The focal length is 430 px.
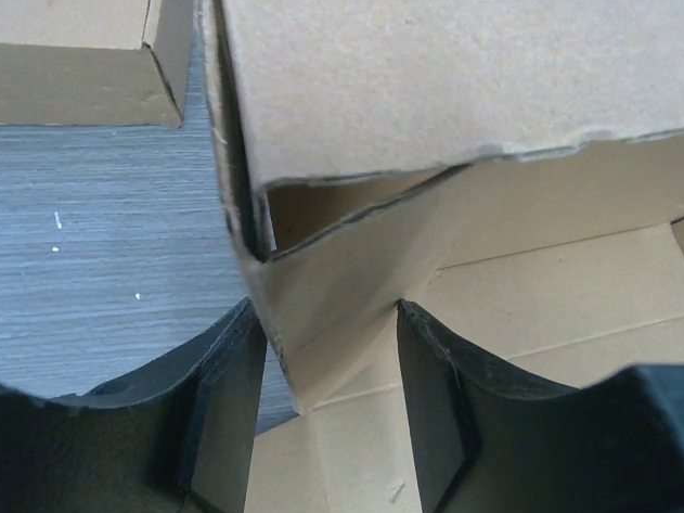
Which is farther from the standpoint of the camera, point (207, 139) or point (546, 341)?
point (207, 139)

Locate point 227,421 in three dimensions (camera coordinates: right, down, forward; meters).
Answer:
(-0.026, 0.037, 0.095)

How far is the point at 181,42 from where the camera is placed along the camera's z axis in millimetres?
258

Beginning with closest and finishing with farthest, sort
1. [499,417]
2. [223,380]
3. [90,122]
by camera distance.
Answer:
[499,417], [223,380], [90,122]

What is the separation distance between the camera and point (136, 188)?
0.25 metres

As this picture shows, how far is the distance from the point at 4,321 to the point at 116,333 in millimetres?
59

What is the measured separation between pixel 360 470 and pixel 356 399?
34 mm

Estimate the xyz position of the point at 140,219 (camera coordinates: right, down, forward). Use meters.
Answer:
(-0.117, -0.021, 0.246)

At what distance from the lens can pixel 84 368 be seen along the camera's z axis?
0.22 meters

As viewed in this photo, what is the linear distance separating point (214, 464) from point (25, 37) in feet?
0.78

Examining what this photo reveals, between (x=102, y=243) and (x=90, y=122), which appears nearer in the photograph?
(x=102, y=243)

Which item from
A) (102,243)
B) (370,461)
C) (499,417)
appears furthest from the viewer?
(102,243)

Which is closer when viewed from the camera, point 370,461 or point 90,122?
point 370,461

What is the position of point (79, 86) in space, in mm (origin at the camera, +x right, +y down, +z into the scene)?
(-145, -94, 234)

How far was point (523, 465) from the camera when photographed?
56mm

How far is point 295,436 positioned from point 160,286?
109mm

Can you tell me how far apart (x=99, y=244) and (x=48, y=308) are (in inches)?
1.67

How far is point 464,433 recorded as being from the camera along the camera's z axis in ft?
0.24

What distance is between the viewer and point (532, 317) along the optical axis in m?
0.25

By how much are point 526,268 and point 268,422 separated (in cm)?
17.3

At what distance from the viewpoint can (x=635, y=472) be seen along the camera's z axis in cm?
3.7

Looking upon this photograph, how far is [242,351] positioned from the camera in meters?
0.11

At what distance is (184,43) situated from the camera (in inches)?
10.46
